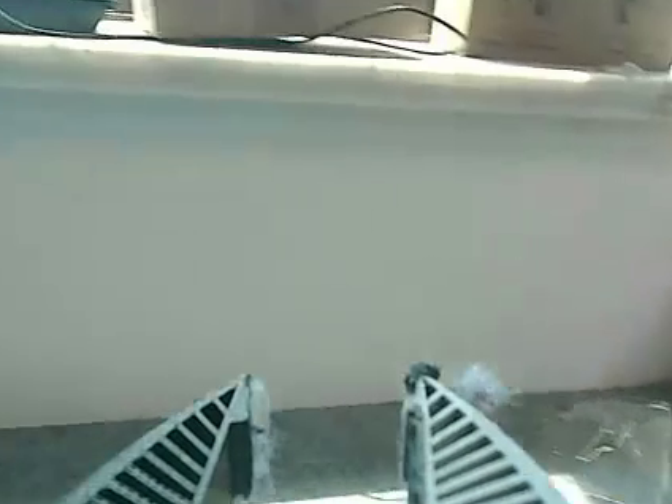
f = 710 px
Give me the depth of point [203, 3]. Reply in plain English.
The distance between the lens and point [203, 3] is 0.442 metres.
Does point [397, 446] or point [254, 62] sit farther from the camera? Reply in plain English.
Of point [397, 446] and point [254, 62], the one farther from the camera is point [397, 446].
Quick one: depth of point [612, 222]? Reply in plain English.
Along the camera's viewing axis, point [612, 222] is 0.598 metres out.
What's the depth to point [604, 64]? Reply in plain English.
Point [604, 64] lies at roughly 0.574 metres from the camera.
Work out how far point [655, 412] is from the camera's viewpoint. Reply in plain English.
The z-distance from the camera to point [655, 412] is 0.543 metres.
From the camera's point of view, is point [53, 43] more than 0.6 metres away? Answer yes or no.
No.
